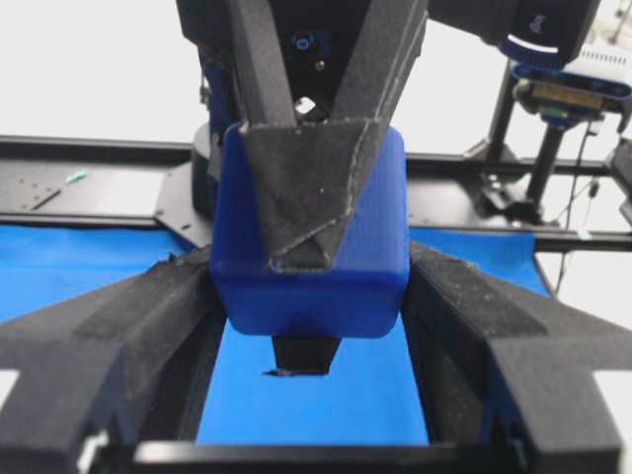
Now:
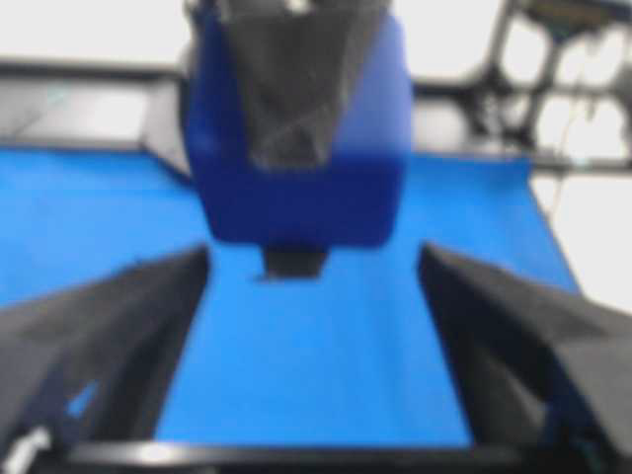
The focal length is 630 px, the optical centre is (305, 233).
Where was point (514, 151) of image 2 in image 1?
[520, 225]
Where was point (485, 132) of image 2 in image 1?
[491, 207]
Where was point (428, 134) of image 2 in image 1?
[436, 209]
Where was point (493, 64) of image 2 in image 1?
[497, 144]
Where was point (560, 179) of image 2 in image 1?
[564, 252]
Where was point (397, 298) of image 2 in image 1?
[408, 373]
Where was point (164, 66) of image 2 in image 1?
[179, 145]
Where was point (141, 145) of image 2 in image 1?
[156, 221]
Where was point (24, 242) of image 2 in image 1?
hidden
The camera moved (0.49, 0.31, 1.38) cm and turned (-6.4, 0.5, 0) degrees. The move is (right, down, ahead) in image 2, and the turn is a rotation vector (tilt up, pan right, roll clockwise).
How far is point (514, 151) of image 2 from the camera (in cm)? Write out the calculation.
In image 1: (520, 225)
Lens distortion: small
With the camera's turn undone = (520, 225) rotated by (6.4, -0.5, 0) degrees = (516, 154)
Parallax in y = 154 - 151 = 3 px, too small to triangulate
Estimated depth ~ 68.8 cm
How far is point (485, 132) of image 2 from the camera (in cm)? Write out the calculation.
In image 1: (491, 207)
Lens distortion: small
With the camera's turn undone = (491, 207) rotated by (6.4, -0.5, 0) degrees = (487, 136)
Parallax in y = 136 - 132 = 4 px, too small to triangulate
Estimated depth ~ 71.6 cm
